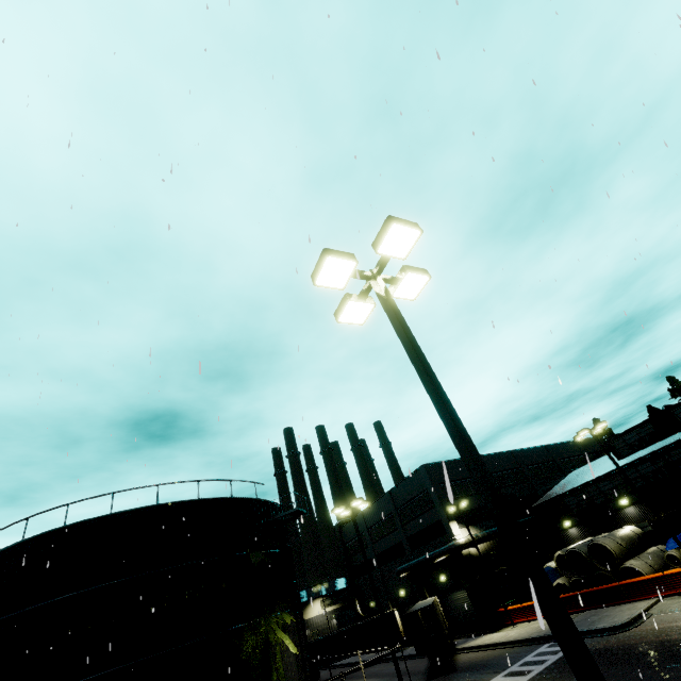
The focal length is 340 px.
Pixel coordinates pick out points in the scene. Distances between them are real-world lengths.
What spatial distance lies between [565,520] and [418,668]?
19551 mm

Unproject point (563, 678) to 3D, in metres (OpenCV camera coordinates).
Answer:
(10.42, 15.79, 15.91)

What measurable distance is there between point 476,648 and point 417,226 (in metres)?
34.6

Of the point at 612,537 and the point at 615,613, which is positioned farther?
the point at 612,537

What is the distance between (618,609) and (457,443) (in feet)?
95.2

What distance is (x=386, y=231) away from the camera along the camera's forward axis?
229 inches

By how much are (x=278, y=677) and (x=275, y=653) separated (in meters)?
0.89

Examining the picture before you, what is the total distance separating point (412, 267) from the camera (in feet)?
22.6

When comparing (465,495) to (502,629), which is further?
(465,495)

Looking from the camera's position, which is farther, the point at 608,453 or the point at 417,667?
the point at 417,667

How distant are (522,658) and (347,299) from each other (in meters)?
26.9

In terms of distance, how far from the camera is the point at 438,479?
1516 inches

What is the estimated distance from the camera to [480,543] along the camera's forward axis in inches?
1328

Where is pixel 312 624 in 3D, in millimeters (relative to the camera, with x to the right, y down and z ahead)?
(-5264, 52936, 63562)

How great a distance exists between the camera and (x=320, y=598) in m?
66.8

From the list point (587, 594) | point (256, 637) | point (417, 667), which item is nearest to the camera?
point (256, 637)

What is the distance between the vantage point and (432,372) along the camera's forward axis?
5234 mm

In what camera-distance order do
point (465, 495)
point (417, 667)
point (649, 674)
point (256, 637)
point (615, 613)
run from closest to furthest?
point (649, 674), point (256, 637), point (615, 613), point (417, 667), point (465, 495)

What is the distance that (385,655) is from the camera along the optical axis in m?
37.3

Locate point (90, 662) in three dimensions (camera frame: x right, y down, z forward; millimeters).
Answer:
(-10156, 13101, 13859)

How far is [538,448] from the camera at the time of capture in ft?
163

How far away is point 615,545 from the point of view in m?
25.4

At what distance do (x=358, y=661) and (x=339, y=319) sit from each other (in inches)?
2015
